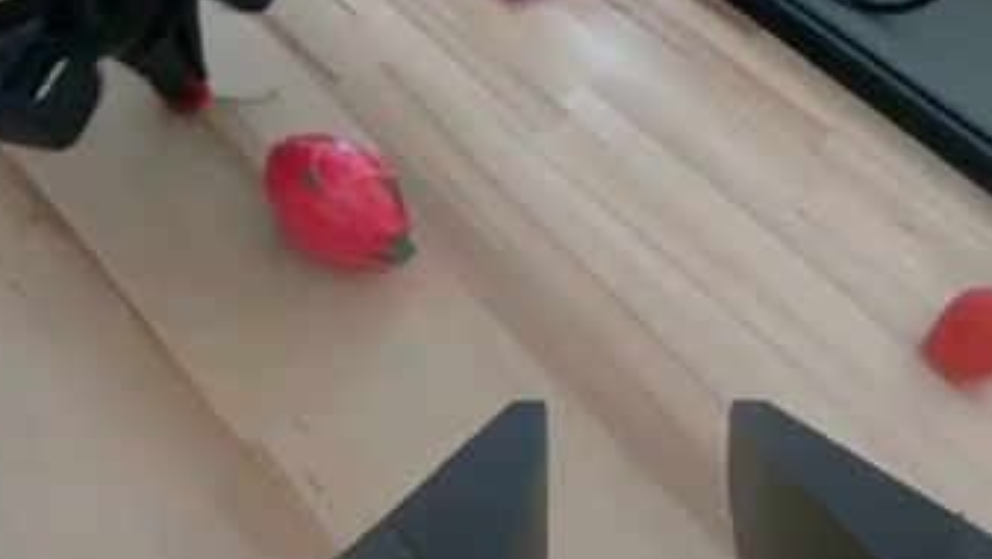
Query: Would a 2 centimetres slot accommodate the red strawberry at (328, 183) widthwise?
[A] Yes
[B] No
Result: [B]
